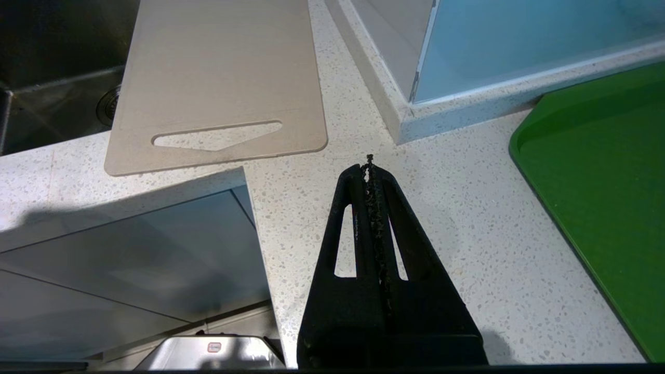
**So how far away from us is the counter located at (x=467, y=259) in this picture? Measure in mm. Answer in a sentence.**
The estimated depth of the counter located at (x=467, y=259) from the camera is 293 millimetres.

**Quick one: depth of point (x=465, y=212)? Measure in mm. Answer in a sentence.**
From the lens, point (x=465, y=212) is about 315 millimetres away.

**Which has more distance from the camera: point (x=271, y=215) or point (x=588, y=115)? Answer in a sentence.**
Of point (x=588, y=115) and point (x=271, y=215), the one sitting further away is point (x=588, y=115).

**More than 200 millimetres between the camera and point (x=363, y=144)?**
yep

